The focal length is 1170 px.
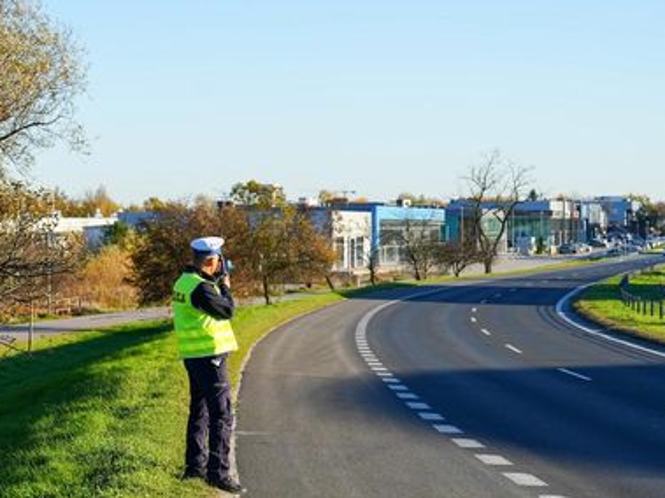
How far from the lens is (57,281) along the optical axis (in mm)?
17019

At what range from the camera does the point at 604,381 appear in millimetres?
22762

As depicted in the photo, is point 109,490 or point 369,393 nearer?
point 109,490

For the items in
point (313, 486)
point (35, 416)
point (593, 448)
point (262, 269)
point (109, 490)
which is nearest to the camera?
point (109, 490)

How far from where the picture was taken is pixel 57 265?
1506 cm

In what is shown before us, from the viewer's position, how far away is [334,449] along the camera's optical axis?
1341cm

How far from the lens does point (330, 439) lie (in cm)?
1437

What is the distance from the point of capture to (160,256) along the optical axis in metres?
53.0

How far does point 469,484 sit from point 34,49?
18399 mm

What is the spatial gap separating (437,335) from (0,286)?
23539mm

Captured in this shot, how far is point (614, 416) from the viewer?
1713 centimetres

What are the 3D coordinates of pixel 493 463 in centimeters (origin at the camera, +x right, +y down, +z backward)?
(171, 228, -1247)

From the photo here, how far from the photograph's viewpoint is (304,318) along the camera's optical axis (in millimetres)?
47131

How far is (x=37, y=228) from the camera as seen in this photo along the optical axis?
16.2m

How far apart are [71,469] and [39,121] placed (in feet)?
57.2

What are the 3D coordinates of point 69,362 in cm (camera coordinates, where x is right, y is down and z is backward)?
(-795, 342, -3512)

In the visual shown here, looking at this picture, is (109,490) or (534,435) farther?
(534,435)

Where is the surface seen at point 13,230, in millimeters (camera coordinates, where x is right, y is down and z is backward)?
(-4528, -262, -16500)

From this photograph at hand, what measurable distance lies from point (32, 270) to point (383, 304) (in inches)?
1737

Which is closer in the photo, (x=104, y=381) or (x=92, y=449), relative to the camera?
(x=92, y=449)

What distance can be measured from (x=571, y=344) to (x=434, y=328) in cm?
786

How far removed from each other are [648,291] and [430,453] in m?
49.0

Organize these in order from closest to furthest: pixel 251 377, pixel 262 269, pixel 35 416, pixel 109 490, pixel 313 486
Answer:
pixel 109 490 < pixel 313 486 < pixel 35 416 < pixel 251 377 < pixel 262 269
